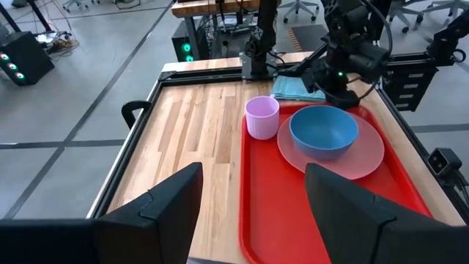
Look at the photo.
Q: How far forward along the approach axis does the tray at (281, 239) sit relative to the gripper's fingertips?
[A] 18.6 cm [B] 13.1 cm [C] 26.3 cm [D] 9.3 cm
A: C
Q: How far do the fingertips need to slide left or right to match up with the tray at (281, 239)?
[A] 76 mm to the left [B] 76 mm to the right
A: B
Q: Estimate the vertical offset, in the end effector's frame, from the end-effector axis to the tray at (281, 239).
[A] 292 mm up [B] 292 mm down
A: B
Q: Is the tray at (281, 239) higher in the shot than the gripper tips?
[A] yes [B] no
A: B
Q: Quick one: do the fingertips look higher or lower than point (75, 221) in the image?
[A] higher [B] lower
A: A
